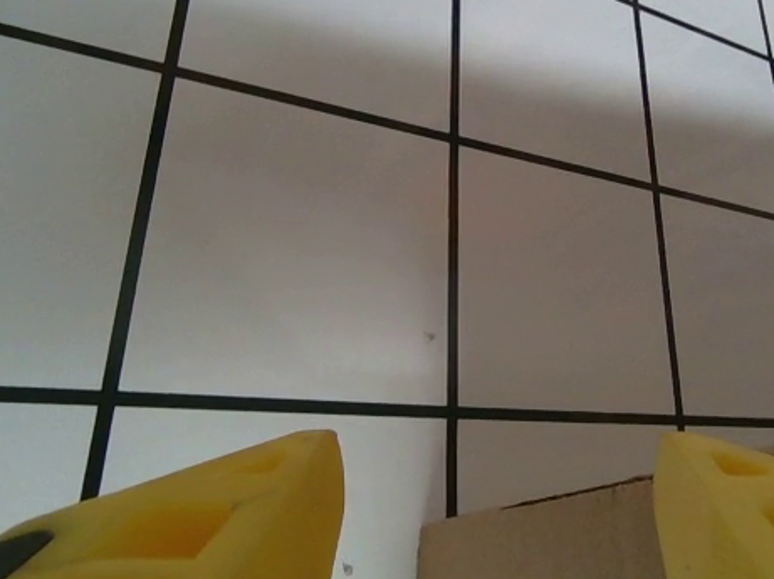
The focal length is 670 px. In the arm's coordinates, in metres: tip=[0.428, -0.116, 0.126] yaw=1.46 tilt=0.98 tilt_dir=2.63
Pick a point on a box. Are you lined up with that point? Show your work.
Box: pixel (522, 554)
Going straight down, the gripper lands at: (288, 486)
Offset right in the image ≈ 0.042 m
Offset up in the image ≈ -0.015 m
Image right, in the arm's axes = (cos(yaw), sin(yaw)) = (cos(1.46), sin(1.46)) = (0.111, 0.994)
Image up, in the arm's axes = (-sin(yaw), cos(yaw)) = (-0.994, 0.111)
Move = offset right × image right + offset up × image up = 0.042 × (0.111, 0.994) + (-0.015) × (-0.994, 0.111) = (0.020, 0.040) m
Goal = tip + move = (0.428, -0.116) + (0.020, 0.040) = (0.448, -0.076) m
Distance to move = √(0.020² + 0.040²) = 0.045 m
Lined up (within 0.02 m)? 0.045 ≥ 0.02, so no
